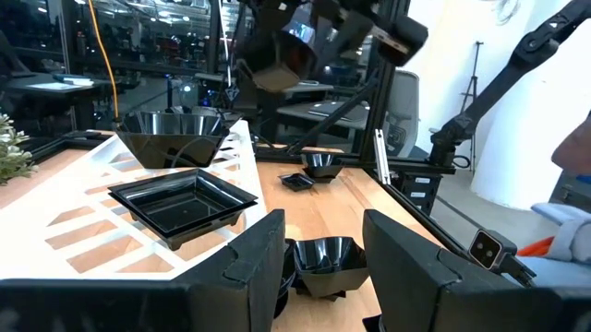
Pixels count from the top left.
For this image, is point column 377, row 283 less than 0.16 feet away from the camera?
no
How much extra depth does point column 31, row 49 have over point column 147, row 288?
9.8 feet
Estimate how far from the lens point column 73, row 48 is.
10.4 feet
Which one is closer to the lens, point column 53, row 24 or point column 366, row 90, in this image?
point column 366, row 90
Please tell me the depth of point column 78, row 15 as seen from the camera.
10.4 feet
